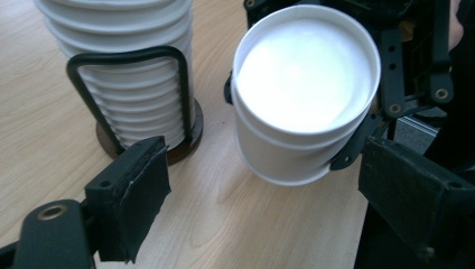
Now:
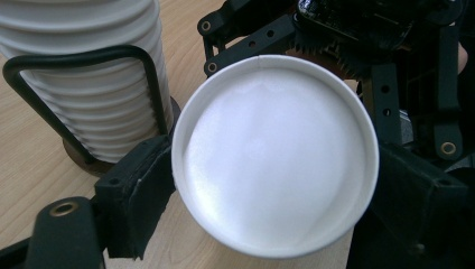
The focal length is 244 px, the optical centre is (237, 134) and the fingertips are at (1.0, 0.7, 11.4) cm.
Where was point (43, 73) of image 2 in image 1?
[95, 68]
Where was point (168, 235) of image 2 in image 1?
[189, 222]
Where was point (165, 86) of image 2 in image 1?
[191, 85]
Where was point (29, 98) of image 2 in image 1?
[81, 91]
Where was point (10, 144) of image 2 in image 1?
[51, 135]
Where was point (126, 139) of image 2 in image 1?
[154, 131]
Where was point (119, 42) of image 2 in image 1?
[160, 43]
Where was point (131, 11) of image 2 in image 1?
[172, 17]
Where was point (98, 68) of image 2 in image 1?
[140, 65]
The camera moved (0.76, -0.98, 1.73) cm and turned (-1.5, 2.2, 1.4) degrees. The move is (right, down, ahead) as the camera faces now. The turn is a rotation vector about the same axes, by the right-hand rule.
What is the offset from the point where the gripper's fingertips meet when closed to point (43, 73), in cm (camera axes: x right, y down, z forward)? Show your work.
Same point in image 1: (95, 68)
Lens distortion: small
Without the rotation = (95, 68) rotated by (1.5, -2.2, -1.4) degrees = (79, 63)
Shift in x = 79 − 43 = 36 px
Pixels from centre = 79 − 237 = -158 px
Depth = (focal length × move right − pixels from centre × move ahead) / shift = (244 × 0.76 − (-158) × 1.73) / 36 = (185.44 − (-273.34)) / 36 = 458.78 / 36 = 12.7 cm
Right of the camera ≈ -10.3 cm
Down from the camera ≈ -3.2 cm
From the fingertips = (right, down, depth) − fingertips = (-10.3, -3.2, 12.7) − (1.0, 0.7, 11.4) = (-11.3, -3.9, 1.3) cm
Would the fingertips close on that exact spot? no
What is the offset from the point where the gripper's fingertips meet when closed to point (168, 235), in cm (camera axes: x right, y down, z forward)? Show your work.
Same point in image 1: (189, 222)
Lens distortion: small, but the parallax is too slight for a reliable depth
Estimated depth ≈ 19.5 cm
Right of the camera = (x − centre x) × depth / focal length = (168 − 237) × 19.5 / 244 = -5.5 cm
Down from the camera = (y − centre y) × depth / focal length = (235 − 134) × 19.5 / 244 = 8.1 cm
From the fingertips = (right, down, depth) − fingertips = (-5.5, 8.1, 19.5) − (1.0, 0.7, 11.4) = (-6.5, 7.4, 8.1) cm
Would the fingertips close on that exact spot? no
